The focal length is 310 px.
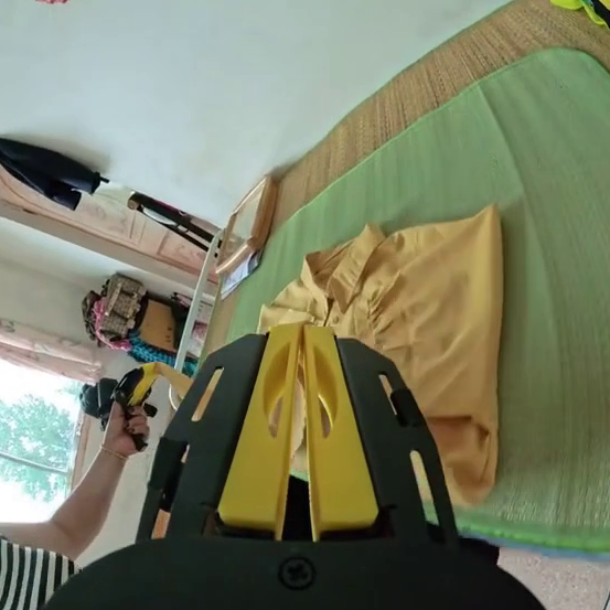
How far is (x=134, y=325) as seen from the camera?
8.604ft

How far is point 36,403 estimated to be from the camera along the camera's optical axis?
2.716 m

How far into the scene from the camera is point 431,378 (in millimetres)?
426

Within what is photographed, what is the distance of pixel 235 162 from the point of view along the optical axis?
1303 mm

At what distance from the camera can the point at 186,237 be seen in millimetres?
1845

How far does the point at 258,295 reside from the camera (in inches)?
44.06

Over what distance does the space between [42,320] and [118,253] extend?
146.8 cm

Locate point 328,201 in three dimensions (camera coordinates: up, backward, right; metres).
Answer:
(0.316, -0.913, 0.070)

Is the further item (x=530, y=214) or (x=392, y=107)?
(x=392, y=107)

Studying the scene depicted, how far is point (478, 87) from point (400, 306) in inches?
20.73

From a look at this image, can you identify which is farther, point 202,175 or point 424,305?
point 202,175

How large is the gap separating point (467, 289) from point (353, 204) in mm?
450

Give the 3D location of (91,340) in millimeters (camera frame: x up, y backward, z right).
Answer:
(-358, -3022, -2461)

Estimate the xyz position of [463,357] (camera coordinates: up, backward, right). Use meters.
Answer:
(-0.071, -0.396, 0.224)

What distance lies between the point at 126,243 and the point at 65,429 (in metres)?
2.520

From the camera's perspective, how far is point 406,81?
767 mm

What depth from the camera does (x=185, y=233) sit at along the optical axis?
1809 millimetres

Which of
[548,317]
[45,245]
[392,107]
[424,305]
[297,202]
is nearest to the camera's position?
[548,317]

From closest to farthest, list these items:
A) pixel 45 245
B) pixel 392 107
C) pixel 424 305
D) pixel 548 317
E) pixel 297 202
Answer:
pixel 548 317 → pixel 424 305 → pixel 392 107 → pixel 297 202 → pixel 45 245

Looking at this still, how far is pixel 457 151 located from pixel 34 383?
4310 millimetres

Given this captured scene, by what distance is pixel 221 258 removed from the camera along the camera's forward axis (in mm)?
1461

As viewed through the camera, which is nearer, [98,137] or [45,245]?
[98,137]

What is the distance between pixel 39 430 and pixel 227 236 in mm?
3554
